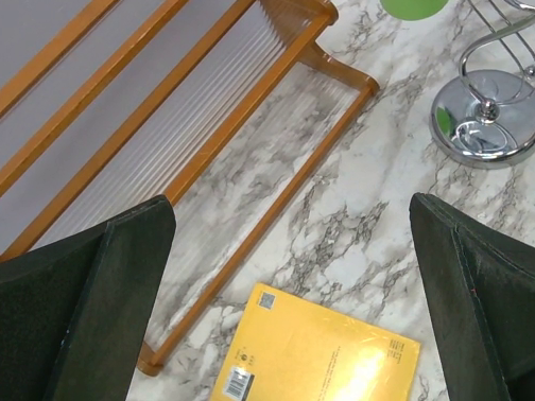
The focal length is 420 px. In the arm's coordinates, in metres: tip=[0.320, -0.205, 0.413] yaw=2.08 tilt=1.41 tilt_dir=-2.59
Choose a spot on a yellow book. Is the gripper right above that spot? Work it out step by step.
Yellow book: pixel (297, 350)
Spot straight below the gripper: (394, 331)
Gap right in the image ~ -0.115 m
Gap up in the image ~ -0.016 m
Image right, in the arm's axes = (cos(yaw), sin(yaw)) = (cos(2.08), sin(2.08)) = (-0.487, 0.873)
Image up, in the arm's axes = (-sin(yaw), cos(yaw)) = (-0.873, -0.487)
Move = gap right * image right + gap up * image up = -0.115 * (-0.487, 0.873) + (-0.016) * (-0.873, -0.487) = (0.070, -0.093) m
Target = tip + move = (0.320, -0.205) + (0.070, -0.093) = (0.390, -0.298) m
Length of the move = sqrt(0.070**2 + (-0.093)**2) = 0.116 m
Lined up (within 0.02 m)? 0.116 >= 0.02, so no
